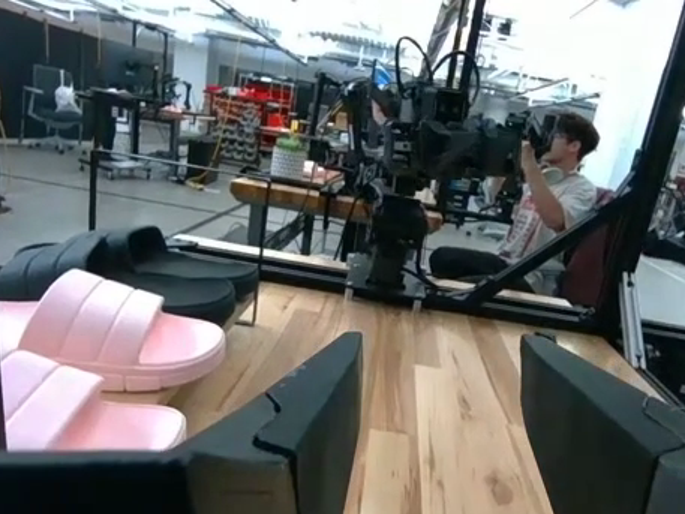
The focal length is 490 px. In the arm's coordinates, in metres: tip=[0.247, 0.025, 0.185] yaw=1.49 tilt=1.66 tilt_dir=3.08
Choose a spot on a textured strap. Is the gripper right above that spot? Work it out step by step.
Textured strap: pixel (93, 316)
Where the gripper would land: below the picture
Gap right in the picture ~ -0.218 m
Gap up in the picture ~ 0.221 m
Picture right, in the arm's axes = (cos(yaw), sin(yaw)) = (cos(1.49), sin(1.49)) = (0.081, 0.997)
Picture up, in the arm's axes = (-sin(yaw), cos(yaw)) = (-0.997, 0.081)
Move = gap right * picture right + gap up * picture up = -0.218 * (0.081, 0.997) + 0.221 * (-0.997, 0.081) = (-0.238, -0.199) m
New position = tip + move = (0.247, 0.025) + (-0.238, -0.199) = (0.009, -0.174) m
Distance to move = sqrt((-0.238)**2 + (-0.199)**2) = 0.310 m
Lined up (within 0.02 m)? 0.310 >= 0.02, so no
